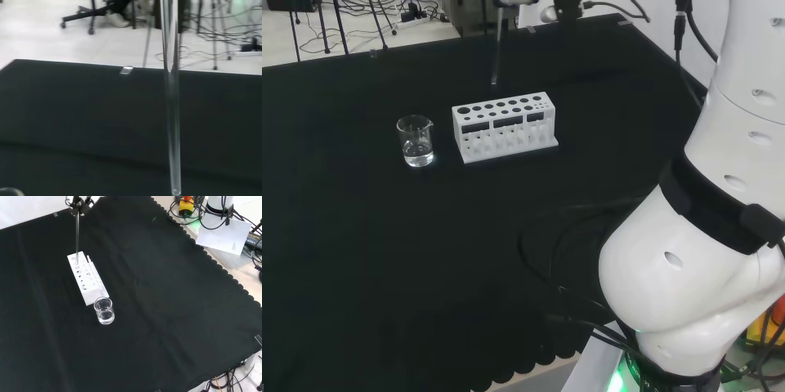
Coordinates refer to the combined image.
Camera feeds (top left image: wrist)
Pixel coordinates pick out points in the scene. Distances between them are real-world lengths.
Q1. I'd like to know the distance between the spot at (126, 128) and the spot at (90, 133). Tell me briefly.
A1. It comes to 2.7 in.

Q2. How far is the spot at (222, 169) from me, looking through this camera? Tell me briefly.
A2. Maybe 20.4 in.

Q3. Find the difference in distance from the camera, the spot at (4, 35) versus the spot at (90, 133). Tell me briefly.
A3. The spot at (4, 35) is farther by 106.1 in.

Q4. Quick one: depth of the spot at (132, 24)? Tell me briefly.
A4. Close to 130.8 in.

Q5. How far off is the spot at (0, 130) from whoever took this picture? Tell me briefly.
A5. It's 25.6 in away.

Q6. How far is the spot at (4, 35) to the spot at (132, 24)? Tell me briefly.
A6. Around 51.1 in, point to point.

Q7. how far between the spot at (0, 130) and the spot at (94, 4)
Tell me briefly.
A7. ~113.4 in

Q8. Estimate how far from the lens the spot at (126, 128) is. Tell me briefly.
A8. Around 24.7 in.

